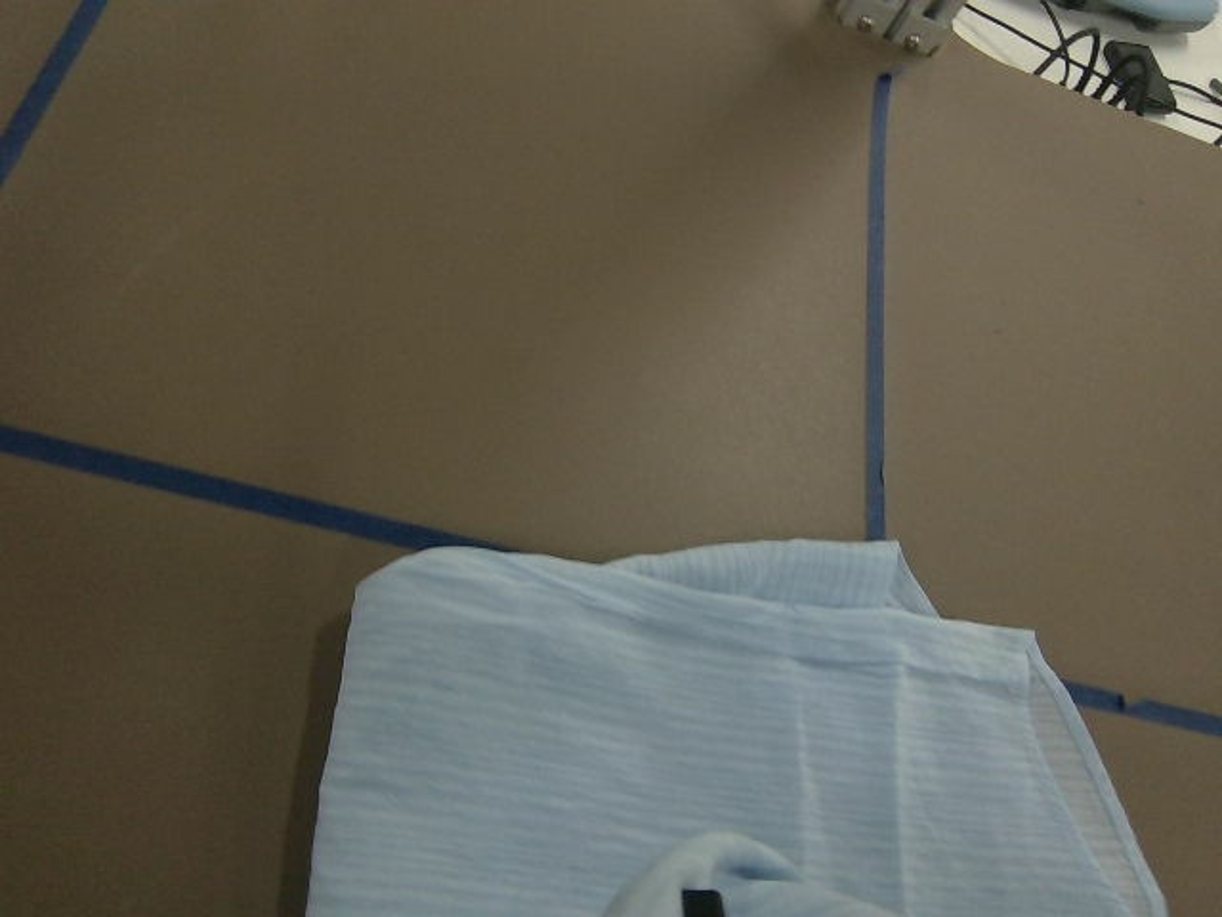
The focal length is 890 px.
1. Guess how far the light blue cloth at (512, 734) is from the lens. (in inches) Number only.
12.6
